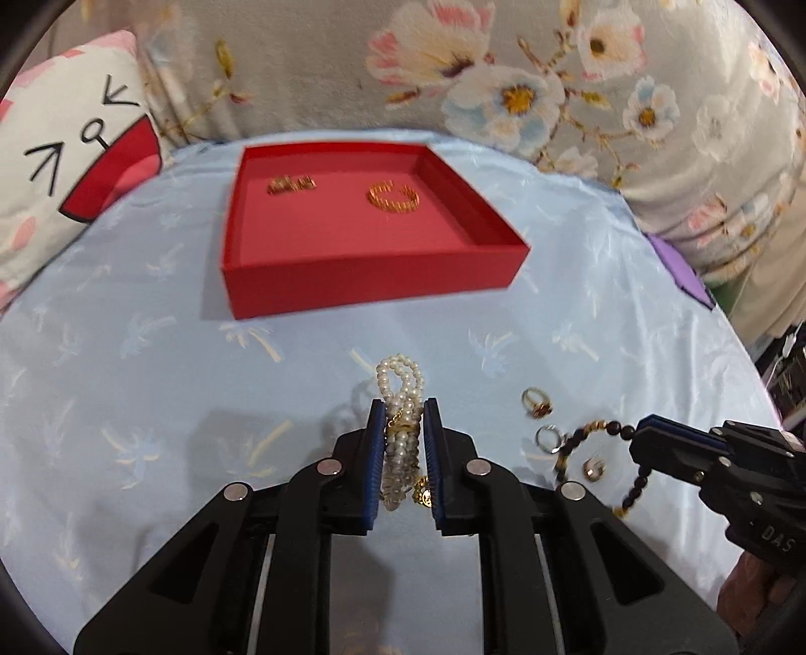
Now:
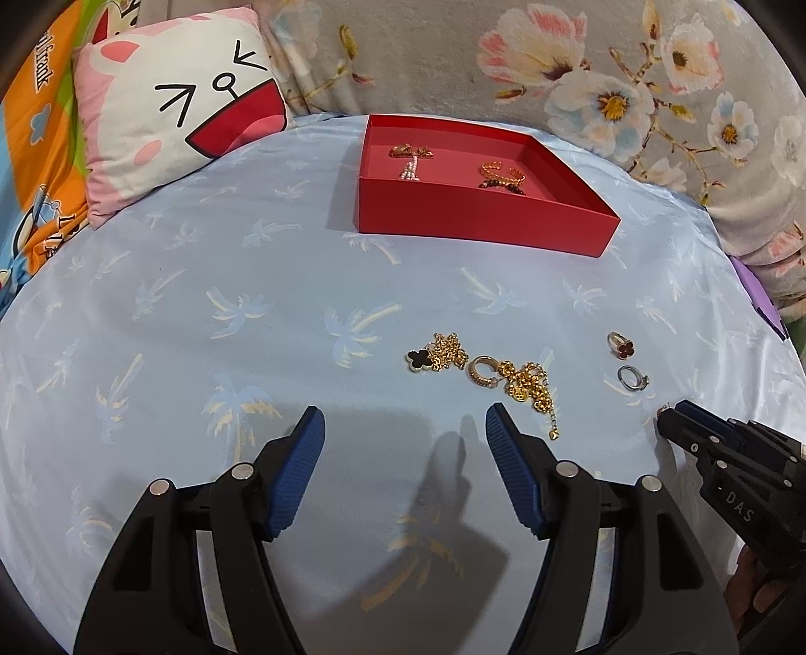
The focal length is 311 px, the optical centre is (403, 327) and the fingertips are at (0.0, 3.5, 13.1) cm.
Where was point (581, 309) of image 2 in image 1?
[491, 368]
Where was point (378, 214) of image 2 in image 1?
[252, 299]
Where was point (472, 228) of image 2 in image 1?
[361, 292]
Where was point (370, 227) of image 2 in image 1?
[245, 314]
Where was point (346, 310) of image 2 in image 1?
[235, 438]
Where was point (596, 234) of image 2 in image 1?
[504, 267]
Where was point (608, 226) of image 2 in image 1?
[517, 258]
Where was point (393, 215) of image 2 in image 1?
[269, 297]
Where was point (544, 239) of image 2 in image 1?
[445, 284]
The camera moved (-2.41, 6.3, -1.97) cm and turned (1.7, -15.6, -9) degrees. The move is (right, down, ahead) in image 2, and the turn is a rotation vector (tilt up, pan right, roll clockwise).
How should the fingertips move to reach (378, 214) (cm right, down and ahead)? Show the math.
In image 1: (252, 299)
Lens distortion: small
With the camera's turn undone = (252, 299) rotated by (-1.7, 15.6, 9) degrees = (351, 295)
Shift in y = 295 - 214 = 81 px
Pixels from centre = 295 - 327 = -32 px
Depth = (focal length · move down - pixels from centre · move ahead) / shift = (311 · 6.3 - (-32) · (-1.97)) / 81 = (1959.3 - 63.04) / 81 = 1896.26 / 81 = 23.4 cm
Right of the camera ≈ -2.0 cm
Down from the camera ≈ -9.0 cm
From the fingertips = (right, down, depth) - fingertips = (-2.0, -9.0, 23.4) - (0.0, 3.5, 13.1) = (-2.0, -12.5, 10.3) cm
Would closing now pinch that exact spot? no
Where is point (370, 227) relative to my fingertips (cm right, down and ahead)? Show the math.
In image 1: (245, 314)
Lens distortion: small
With the camera's turn undone = (245, 314) rotated by (-1.7, 15.6, 9) degrees = (343, 308)
Shift in y = 308 - 227 = 81 px
Pixels from centre = 308 - 327 = -19 px
Depth = (focal length · move down - pixels from centre · move ahead) / shift = (311 · 6.3 - (-19) · (-1.97)) / 81 = (1959.3 - 37.43) / 81 = 1921.87 / 81 = 23.7 cm
Right of the camera ≈ -2.6 cm
Down from the camera ≈ -7.9 cm
From the fingertips = (right, down, depth) - fingertips = (-2.6, -7.9, 23.7) - (0.0, 3.5, 13.1) = (-2.6, -11.4, 10.6) cm
Would closing now pinch that exact spot? no
